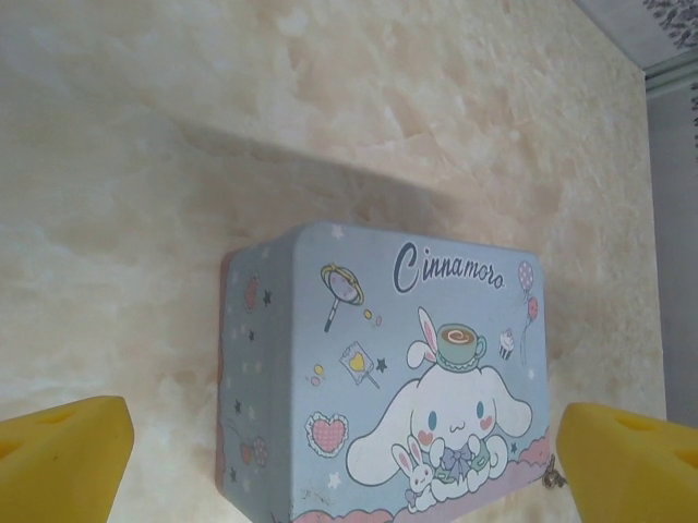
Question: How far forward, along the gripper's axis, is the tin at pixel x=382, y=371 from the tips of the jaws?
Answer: 68 millimetres

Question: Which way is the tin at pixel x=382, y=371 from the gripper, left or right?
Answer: right

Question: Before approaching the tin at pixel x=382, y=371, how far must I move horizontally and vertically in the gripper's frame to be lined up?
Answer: 15 millimetres right; 43 millimetres down

